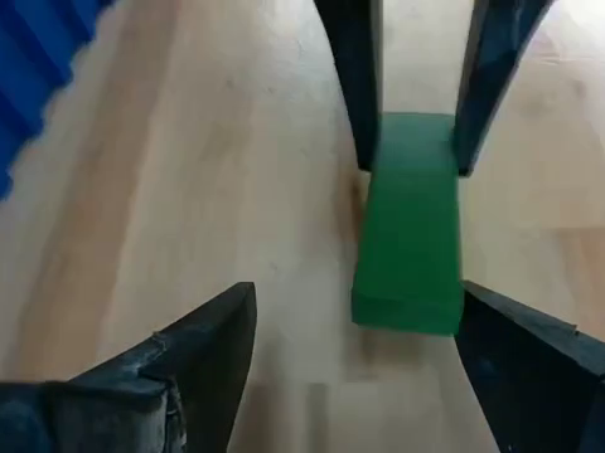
> Depth of the spot at pixel [272, 100] from the viewer?
~175 millimetres
> Depth of the spot at pixel [315, 277] from the viewer?
~134 millimetres
> Depth of the spot at pixel [530, 422] from the viewer?
~71 millimetres
> Depth of the spot at pixel [216, 243] from the viewer?
~143 millimetres
> Depth of the spot at pixel [237, 253] from the viewer?
~141 millimetres
> Depth of the spot at pixel [512, 385] from the viewer?
~77 millimetres
> distance from camera to the spot at pixel [451, 126]?
~121 millimetres
> If I drew a straight line from the spot at pixel [216, 243] to the spot at pixel [272, 100], how long would it be?
~70 millimetres
